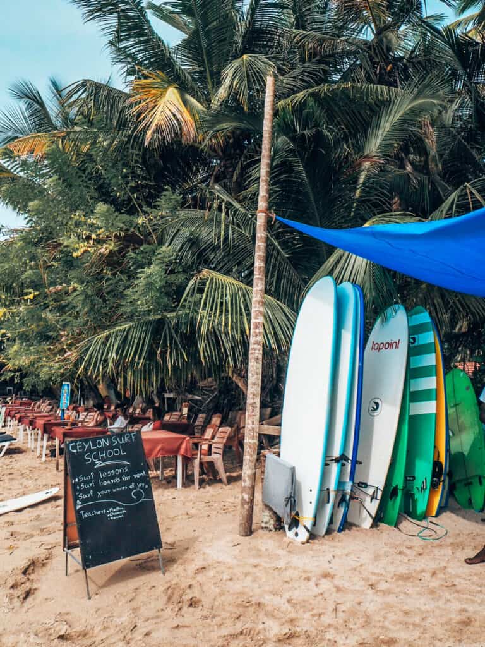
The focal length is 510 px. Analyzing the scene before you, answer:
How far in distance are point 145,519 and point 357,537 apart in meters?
2.01

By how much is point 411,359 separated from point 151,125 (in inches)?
191

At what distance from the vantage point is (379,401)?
209 inches

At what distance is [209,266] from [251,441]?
4.04 m

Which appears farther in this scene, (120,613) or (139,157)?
(139,157)

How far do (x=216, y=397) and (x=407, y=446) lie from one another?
6390mm

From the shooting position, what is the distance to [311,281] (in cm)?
656

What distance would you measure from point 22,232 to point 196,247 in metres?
3.64

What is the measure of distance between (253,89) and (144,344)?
4.19m

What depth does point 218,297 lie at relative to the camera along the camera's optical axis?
6387mm

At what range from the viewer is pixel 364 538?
4754 mm

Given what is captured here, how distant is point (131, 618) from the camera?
10.9ft

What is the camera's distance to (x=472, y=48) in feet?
24.0

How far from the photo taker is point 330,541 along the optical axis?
466cm

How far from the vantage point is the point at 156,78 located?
8.12m

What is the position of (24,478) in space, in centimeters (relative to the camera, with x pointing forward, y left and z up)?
(789, 337, -240)

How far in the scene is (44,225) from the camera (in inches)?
360

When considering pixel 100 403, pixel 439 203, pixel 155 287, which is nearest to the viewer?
pixel 155 287

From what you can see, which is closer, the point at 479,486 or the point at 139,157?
the point at 479,486

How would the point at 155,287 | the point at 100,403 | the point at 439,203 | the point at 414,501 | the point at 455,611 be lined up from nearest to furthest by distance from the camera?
the point at 455,611 → the point at 414,501 → the point at 155,287 → the point at 439,203 → the point at 100,403

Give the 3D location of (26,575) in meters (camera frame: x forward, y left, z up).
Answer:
(4.05, 1.71, -2.00)

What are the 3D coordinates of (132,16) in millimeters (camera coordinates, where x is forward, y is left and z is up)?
(8672, 1865, 5230)

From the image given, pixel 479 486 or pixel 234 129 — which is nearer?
pixel 479 486
